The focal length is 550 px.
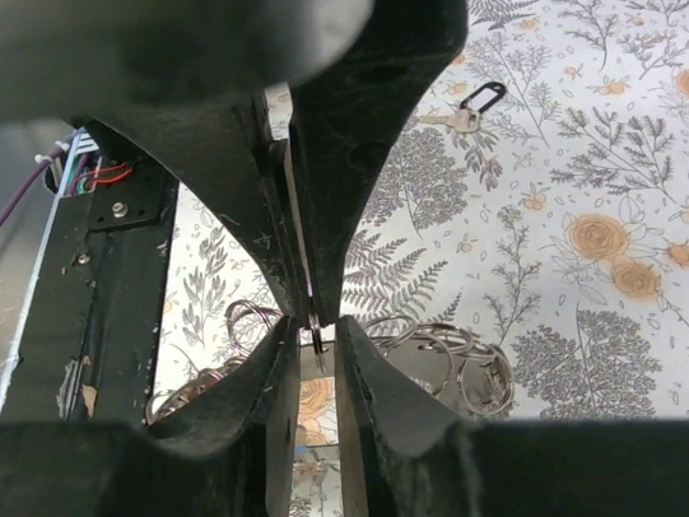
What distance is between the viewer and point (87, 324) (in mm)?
437

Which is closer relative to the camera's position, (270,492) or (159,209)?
(270,492)

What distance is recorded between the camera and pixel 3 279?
47.9cm

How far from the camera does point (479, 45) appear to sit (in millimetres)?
539

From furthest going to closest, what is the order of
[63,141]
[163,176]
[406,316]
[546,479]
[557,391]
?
[63,141] → [163,176] → [406,316] → [557,391] → [546,479]

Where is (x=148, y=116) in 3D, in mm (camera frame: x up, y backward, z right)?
(22, -85, -31)

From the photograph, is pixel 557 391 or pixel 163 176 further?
pixel 163 176

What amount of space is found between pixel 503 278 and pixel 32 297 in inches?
15.30

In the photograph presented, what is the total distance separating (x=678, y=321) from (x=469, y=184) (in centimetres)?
17.6

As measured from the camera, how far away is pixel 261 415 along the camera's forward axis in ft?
0.26

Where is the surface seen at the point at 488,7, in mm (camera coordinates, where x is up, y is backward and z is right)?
(259, -569, 147)

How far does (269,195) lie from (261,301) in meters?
0.32

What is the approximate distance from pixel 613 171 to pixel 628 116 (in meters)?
0.06

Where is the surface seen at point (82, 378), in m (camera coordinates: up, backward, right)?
(-0.092, -0.412, -0.201)

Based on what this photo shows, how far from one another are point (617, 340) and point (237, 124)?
1.130 feet

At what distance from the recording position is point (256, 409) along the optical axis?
0.08 metres

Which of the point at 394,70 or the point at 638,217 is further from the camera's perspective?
the point at 638,217

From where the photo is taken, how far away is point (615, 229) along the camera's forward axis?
408mm

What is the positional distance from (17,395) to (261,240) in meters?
0.39

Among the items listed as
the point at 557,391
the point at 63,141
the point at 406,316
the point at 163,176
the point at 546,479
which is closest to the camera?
the point at 546,479

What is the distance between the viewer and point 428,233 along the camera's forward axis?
0.43 m

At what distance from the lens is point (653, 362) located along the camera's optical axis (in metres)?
0.35

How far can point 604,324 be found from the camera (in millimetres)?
372
